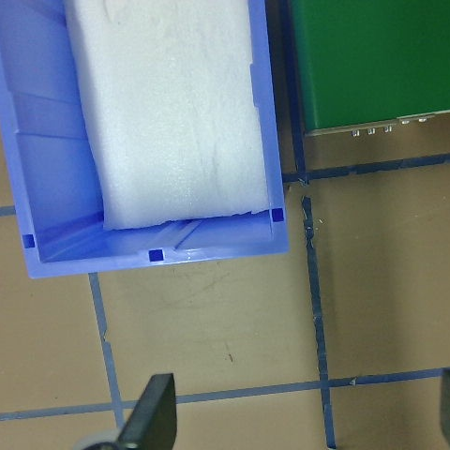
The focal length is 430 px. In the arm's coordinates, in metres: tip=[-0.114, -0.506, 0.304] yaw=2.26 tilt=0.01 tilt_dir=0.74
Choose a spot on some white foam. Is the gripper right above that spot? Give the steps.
White foam: at (171, 112)
Where the gripper would land: (284, 244)
Error right in the image ≈ -0.102 m
Error up in the image ≈ 0.134 m
Image right, in the arm's axes = (cos(yaw), sin(yaw)) = (cos(2.26), sin(2.26)) = (-0.636, 0.772)
Image up, in the arm's axes = (-sin(yaw), cos(yaw)) = (-0.772, -0.636)
Move = error right × image right + error up × image up = -0.102 × (-0.636, 0.772) + 0.134 × (-0.772, -0.636) = (-0.039, -0.164) m
Target = tip + move = (-0.114, -0.506) + (-0.039, -0.164) = (-0.153, -0.670) m
Distance to move = √((-0.039)² + (-0.164)²) = 0.169 m
Lined up (within 0.02 m)? 0.169 ≥ 0.02, so no
